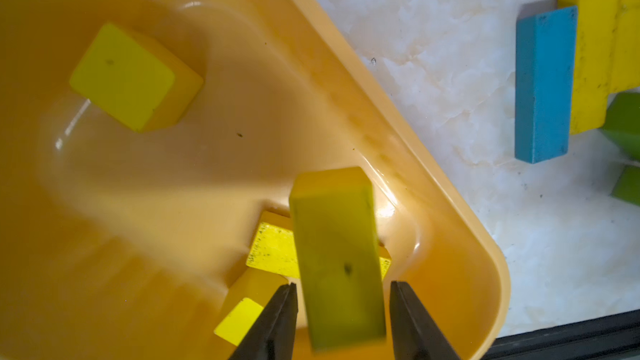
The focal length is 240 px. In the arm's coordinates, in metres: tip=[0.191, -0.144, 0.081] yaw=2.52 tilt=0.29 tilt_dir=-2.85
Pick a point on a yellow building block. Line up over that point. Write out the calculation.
Yellow building block: pixel (129, 75)
Spot straight below the gripper: (341, 298)
Gap right in the image ≈ -0.081 m
Gap up in the image ≈ 0.080 m
Image right, in the arm's axes = (cos(yaw), sin(yaw)) = (cos(2.52), sin(2.52)) = (-0.813, 0.582)
Image up, in the arm's axes = (-sin(yaw), cos(yaw)) = (-0.582, -0.813)
Move = gap right × image right + gap up × image up = -0.081 × (-0.813, 0.582) + 0.080 × (-0.582, -0.813) = (0.019, -0.112) m
Goal = tip + move = (0.191, -0.144) + (0.019, -0.112) = (0.210, -0.256) m
Distance to move = √(0.019² + (-0.112)²) = 0.114 m
Lined up before the move (within 0.02 m)? 0.114 ≥ 0.02, so no
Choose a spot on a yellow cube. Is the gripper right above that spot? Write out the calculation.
Yellow cube: pixel (251, 292)
Spot straight below the gripper: (341, 298)
Gap right in the image ≈ -0.043 m
Gap up in the image ≈ -0.029 m, ignoring height (the point only appears above the landing spot because of the viewpoint)
Image right, in the arm's axes = (cos(yaw), sin(yaw)) = (cos(2.52), sin(2.52)) = (-0.813, 0.582)
Image up, in the arm's axes = (-sin(yaw), cos(yaw)) = (-0.582, -0.813)
Move = gap right × image right + gap up × image up = -0.043 × (-0.813, 0.582) + (-0.029) × (-0.582, -0.813) = (0.052, -0.001) m
Goal = tip + move = (0.191, -0.144) + (0.052, -0.001) = (0.243, -0.145) m
Distance to move = √(0.052² + (-0.001)²) = 0.052 m
Lined up (within 0.02 m)? 0.052 ≥ 0.02, so no
